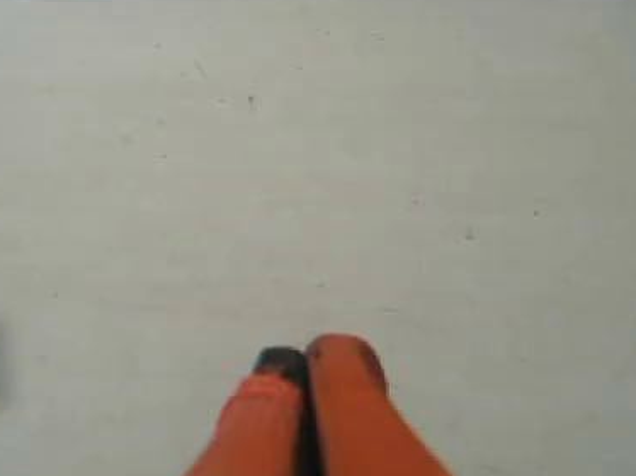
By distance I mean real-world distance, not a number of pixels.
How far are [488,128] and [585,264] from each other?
0.414ft

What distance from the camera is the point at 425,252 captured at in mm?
411

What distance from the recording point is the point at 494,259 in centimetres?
40.5

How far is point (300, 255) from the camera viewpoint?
41.1 cm

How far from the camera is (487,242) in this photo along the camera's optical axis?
41.5 cm

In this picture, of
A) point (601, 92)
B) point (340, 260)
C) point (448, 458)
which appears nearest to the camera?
point (448, 458)

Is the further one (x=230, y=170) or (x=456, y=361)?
(x=230, y=170)

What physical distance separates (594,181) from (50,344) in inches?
11.36

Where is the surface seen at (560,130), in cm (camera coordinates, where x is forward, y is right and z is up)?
(49.3, 14.2, 6.4)

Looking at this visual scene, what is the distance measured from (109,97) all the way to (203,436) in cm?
28.6

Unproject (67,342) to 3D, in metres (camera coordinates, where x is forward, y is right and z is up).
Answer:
(0.370, -0.110, -0.046)

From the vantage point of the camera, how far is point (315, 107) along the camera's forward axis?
1.717ft

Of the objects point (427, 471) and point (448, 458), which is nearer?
point (427, 471)

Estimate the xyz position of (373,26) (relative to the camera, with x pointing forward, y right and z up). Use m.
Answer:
(0.614, 0.041, 0.157)

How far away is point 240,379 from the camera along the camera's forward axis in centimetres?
35.1

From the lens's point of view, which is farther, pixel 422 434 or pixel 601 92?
pixel 601 92

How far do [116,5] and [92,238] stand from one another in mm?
299

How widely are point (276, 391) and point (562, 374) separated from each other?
0.889 feet

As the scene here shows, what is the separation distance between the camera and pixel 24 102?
1.766 ft

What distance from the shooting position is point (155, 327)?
1.233ft

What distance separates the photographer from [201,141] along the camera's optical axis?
49.5 cm

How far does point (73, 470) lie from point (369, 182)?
0.713 ft

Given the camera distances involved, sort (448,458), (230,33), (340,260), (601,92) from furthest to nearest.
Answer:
1. (230,33)
2. (601,92)
3. (340,260)
4. (448,458)
